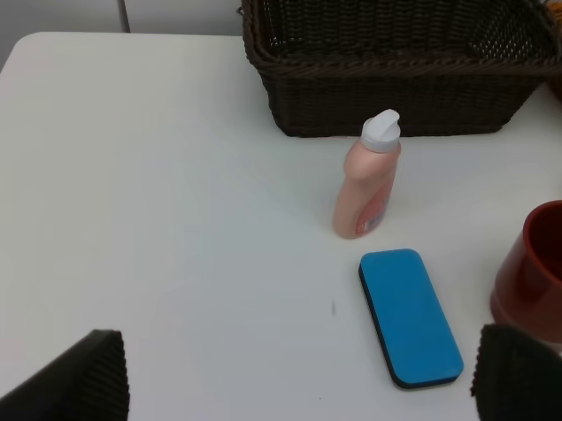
The estimated depth of the point at column 131, row 137 from the camera is 54.3 cm.
The estimated depth of the point at column 440, row 195 from the camera is 52.2 cm.
The point at column 264, row 291 is at a depth of 43.6 cm.
